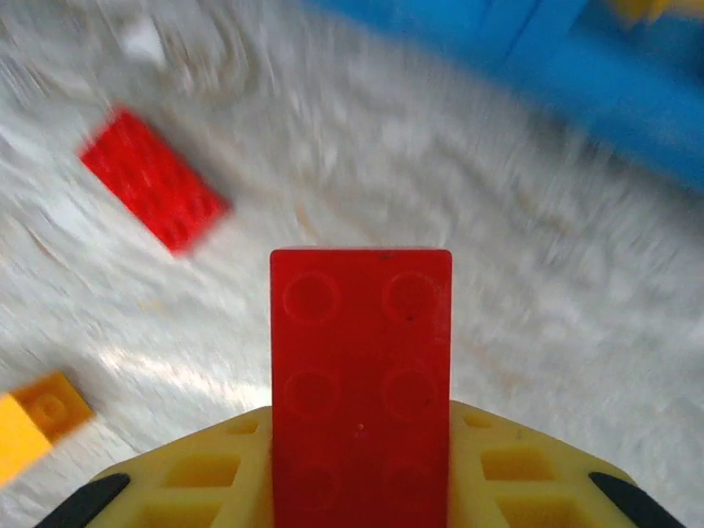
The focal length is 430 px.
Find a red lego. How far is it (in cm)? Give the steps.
Location: (360, 316)
Opposite edges: (273, 388), (448, 388)
Span in pixels = 448 - 273 = 175 px
Physical span ≈ 3.1 cm
Distance from the camera = focal length · physical span / span in pixels = 430 · 3.1 / 175 = 7.6 cm
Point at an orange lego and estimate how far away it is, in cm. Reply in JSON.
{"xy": [42, 411], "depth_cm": 19.5}
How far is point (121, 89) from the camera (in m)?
0.205
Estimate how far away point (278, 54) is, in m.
0.202
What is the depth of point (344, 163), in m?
0.205
